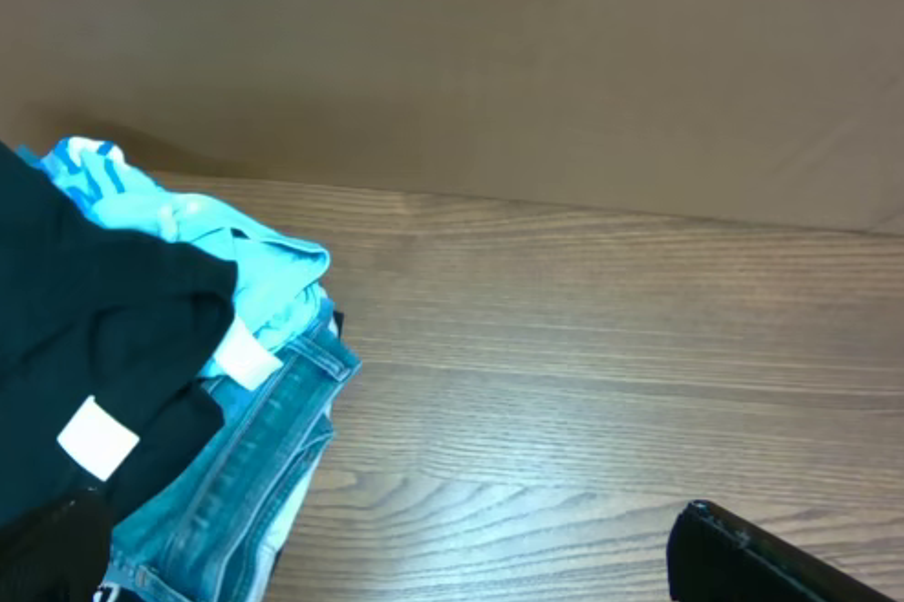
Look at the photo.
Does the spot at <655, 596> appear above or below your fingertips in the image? below
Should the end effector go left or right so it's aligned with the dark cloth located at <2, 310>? left
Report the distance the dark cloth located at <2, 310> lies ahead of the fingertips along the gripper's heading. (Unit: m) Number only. 0.208
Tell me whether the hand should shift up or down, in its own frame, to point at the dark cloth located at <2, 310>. down
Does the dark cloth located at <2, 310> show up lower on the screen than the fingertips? no
